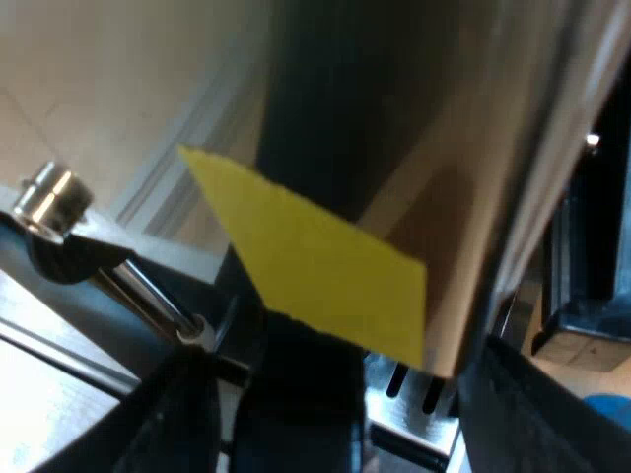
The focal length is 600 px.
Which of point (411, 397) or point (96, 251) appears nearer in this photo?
point (96, 251)

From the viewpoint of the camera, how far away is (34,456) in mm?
263

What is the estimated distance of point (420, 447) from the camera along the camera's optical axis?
9.62 inches

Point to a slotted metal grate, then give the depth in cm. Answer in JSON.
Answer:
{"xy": [414, 394], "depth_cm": 25.3}

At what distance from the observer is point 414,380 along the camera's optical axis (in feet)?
0.84

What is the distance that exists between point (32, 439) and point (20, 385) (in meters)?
0.03

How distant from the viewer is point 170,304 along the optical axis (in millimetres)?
228

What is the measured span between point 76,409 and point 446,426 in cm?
16.3

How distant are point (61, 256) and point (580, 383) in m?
0.25

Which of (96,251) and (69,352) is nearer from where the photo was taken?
(96,251)

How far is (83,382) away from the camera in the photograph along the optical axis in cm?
27.7

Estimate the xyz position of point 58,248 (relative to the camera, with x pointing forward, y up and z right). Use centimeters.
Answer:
(15.8, 0.1, -7.0)

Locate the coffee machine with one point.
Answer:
[463,197]

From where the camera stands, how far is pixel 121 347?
0.748 feet

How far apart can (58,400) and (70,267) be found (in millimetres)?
138

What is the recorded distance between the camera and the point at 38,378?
0.919 ft

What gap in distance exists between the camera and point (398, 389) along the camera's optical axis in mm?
254

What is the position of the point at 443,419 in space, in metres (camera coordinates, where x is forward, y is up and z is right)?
(0.247, -0.069, 0.049)

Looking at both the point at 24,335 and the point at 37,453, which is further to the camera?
the point at 24,335
